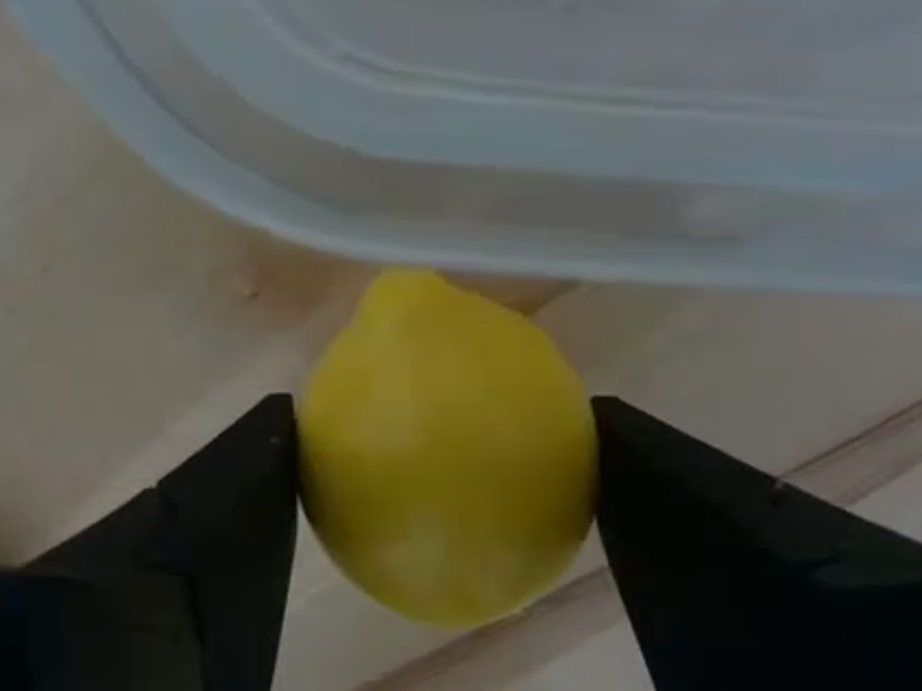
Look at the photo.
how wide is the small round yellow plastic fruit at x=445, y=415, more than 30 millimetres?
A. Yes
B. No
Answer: A. Yes
